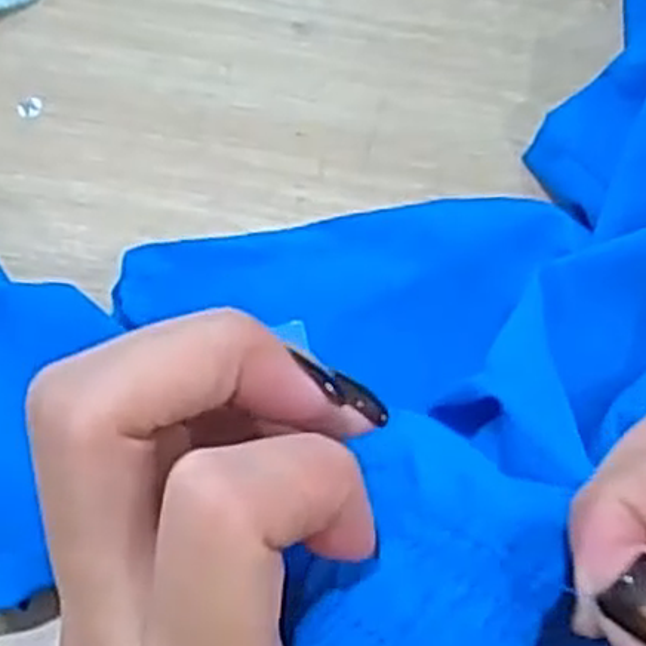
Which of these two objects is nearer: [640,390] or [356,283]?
[640,390]

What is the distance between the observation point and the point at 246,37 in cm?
52.5

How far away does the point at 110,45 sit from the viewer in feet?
1.71

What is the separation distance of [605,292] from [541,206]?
2.10 inches

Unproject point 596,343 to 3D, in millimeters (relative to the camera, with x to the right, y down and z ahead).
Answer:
(110, 8, 421)

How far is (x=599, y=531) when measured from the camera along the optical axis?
0.596ft

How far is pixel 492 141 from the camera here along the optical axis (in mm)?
504

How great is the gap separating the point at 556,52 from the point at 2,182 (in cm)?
27.6

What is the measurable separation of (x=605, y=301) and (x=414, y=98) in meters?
0.15

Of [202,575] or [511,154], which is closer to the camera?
[202,575]

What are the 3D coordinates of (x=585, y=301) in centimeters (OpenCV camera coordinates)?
(10.7, -0.9, 42.7)

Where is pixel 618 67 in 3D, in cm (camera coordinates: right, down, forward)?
(14.0, -12.1, 49.6)

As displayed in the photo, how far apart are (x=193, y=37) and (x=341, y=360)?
0.609ft

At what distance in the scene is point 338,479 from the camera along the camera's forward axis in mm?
165

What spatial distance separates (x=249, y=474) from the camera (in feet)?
0.50

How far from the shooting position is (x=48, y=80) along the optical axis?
0.51 metres

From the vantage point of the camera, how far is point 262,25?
527 mm

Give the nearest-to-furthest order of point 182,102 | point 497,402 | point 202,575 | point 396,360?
point 202,575 < point 497,402 < point 396,360 < point 182,102

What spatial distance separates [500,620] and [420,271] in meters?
0.28

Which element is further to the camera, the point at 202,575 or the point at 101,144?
the point at 101,144

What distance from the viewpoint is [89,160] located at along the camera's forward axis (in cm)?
49.2

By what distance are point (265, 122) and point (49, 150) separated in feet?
0.33

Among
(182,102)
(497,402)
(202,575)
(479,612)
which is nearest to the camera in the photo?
(202,575)
